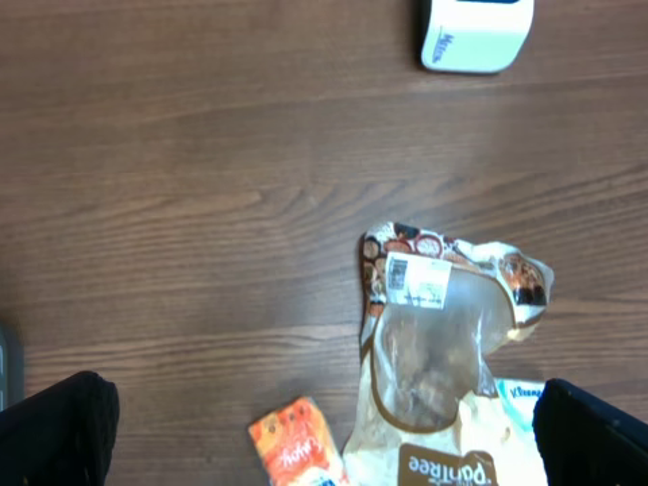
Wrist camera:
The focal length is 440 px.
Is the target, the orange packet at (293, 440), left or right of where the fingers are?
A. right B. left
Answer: B
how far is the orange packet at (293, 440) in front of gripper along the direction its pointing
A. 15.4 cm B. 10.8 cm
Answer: A
